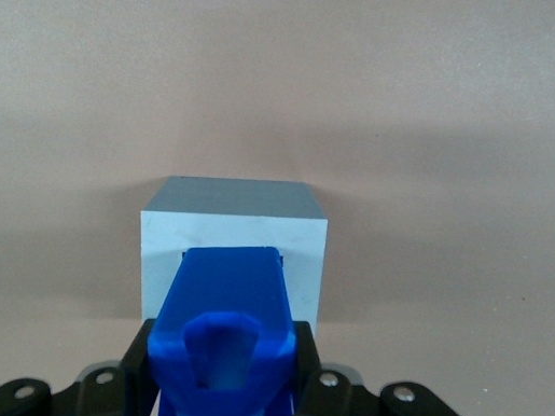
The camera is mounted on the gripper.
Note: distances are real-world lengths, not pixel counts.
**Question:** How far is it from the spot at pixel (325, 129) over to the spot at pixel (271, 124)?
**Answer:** Approx. 0.036 metres

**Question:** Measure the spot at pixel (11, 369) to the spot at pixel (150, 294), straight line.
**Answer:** Approx. 0.180 metres

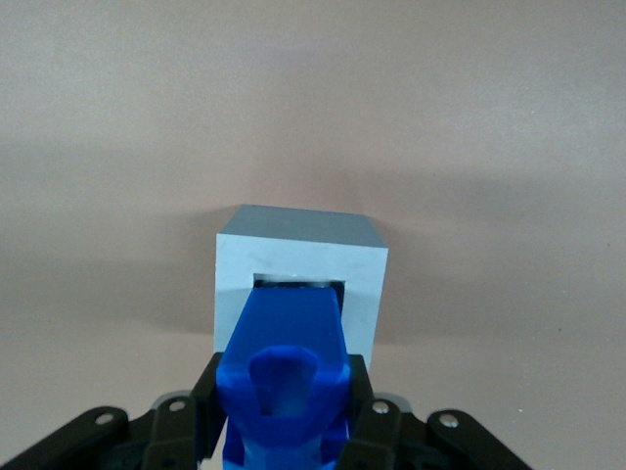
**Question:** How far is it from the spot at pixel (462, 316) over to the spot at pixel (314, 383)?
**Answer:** Approx. 0.214 metres

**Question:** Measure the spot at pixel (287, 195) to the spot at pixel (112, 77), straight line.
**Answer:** Approx. 0.138 metres

